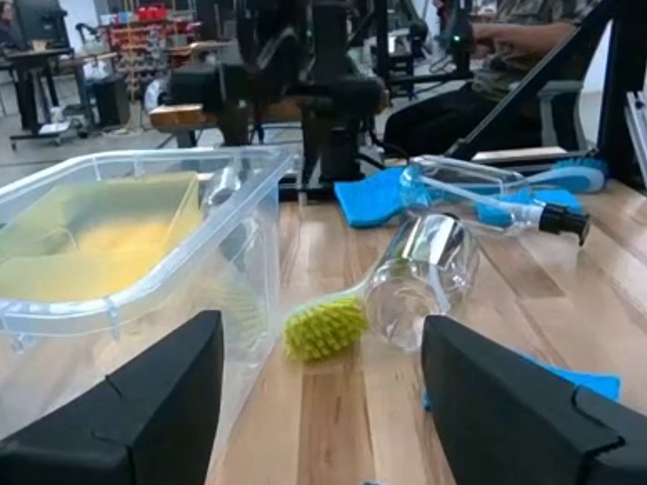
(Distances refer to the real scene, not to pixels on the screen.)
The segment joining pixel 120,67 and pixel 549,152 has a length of 4090 millimetres.
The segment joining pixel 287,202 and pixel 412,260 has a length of 391 millimetres.
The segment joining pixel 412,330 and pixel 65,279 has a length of 256 millimetres.
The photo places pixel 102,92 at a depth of 4139 millimetres.
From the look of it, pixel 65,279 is 363 millimetres from the camera.
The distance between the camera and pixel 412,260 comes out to 397 millimetres.
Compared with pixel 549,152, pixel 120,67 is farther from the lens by 3376 millimetres.
